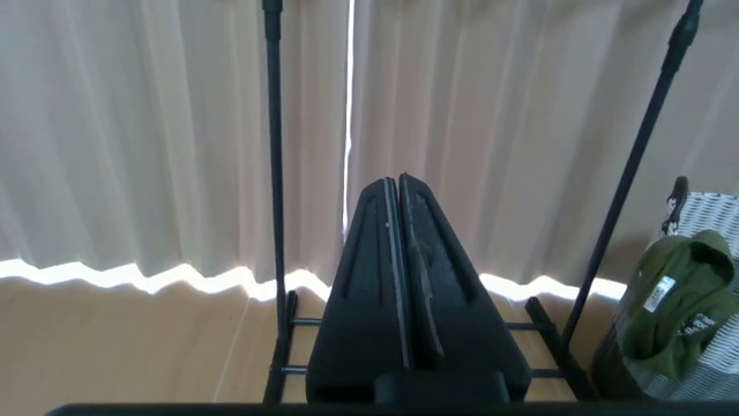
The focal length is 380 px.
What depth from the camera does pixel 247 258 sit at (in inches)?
46.31

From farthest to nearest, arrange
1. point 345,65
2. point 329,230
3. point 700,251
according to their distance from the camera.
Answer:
1. point 329,230
2. point 345,65
3. point 700,251

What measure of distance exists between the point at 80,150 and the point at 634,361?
53.49 inches

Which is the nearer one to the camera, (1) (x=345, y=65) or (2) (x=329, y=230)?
(1) (x=345, y=65)

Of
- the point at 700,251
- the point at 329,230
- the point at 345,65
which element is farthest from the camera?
the point at 329,230

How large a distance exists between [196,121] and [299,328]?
608 millimetres

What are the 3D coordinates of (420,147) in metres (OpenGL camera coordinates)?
(0.150, 0.169, -1.008)

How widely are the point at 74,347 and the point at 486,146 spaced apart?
3.822ft

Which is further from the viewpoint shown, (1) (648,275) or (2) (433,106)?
(2) (433,106)

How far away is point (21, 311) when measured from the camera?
0.997 meters

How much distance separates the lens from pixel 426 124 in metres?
0.979

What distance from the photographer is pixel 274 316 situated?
3.455ft

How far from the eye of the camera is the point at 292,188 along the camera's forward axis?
108.4 cm

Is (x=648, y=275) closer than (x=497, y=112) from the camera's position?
Yes

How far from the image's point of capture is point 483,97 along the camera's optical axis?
0.963 m

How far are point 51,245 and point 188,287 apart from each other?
439 mm

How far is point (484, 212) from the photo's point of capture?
1.099m

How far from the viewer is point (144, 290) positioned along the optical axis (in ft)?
3.612

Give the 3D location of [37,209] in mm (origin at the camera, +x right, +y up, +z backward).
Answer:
(-956, 2, -1085)

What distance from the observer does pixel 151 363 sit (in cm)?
88.7

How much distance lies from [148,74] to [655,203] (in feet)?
4.856

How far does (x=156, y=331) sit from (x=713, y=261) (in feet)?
3.927

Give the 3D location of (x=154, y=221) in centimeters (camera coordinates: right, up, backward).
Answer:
(-62.8, -3.2, -111.1)
